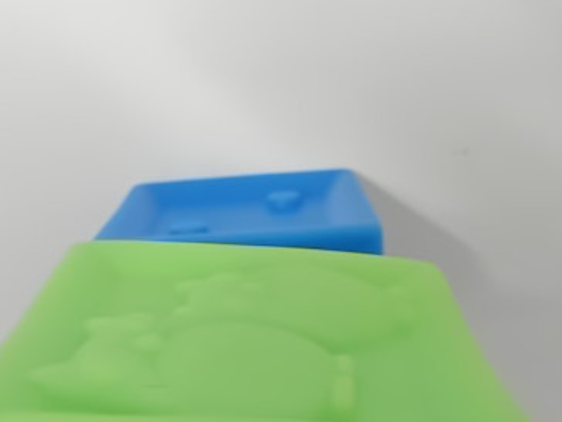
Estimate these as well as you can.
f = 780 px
How far back from the lens is pixel (275, 25) (mm)?
Answer:
about 172 millimetres
Give the depth of pixel (207, 93) relative to the camera. Report lengths in mm.
Answer:
about 175 millimetres
If I'm looking through this camera, how far away is pixel (440, 13) (mm)?
Answer:
about 173 millimetres
How far is pixel (162, 98) from where the picture was taken (mm)?
Answer:
about 175 millimetres
